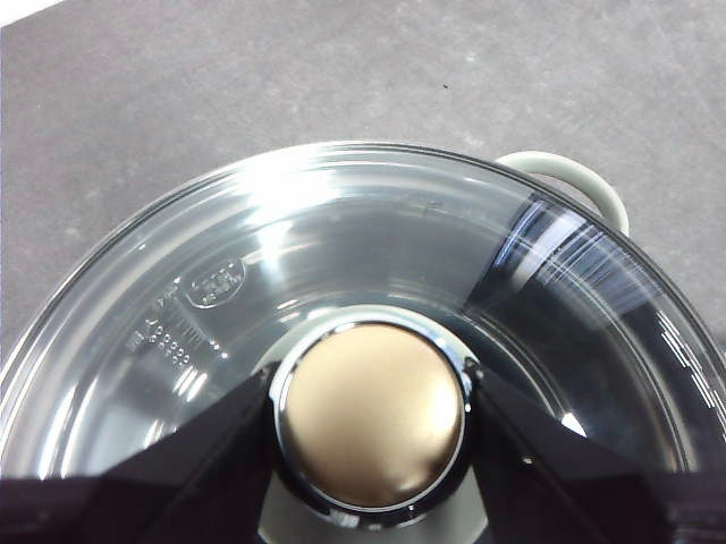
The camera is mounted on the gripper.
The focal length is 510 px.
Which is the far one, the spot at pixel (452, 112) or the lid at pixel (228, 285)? The spot at pixel (452, 112).
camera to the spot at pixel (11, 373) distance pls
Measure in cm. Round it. Approximately 14 cm.
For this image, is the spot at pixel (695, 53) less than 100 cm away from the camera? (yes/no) Yes.
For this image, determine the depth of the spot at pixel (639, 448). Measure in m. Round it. Approximately 0.15 m.
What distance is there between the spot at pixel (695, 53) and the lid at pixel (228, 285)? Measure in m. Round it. Approximately 0.46 m.
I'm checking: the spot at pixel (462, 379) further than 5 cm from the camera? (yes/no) Yes.
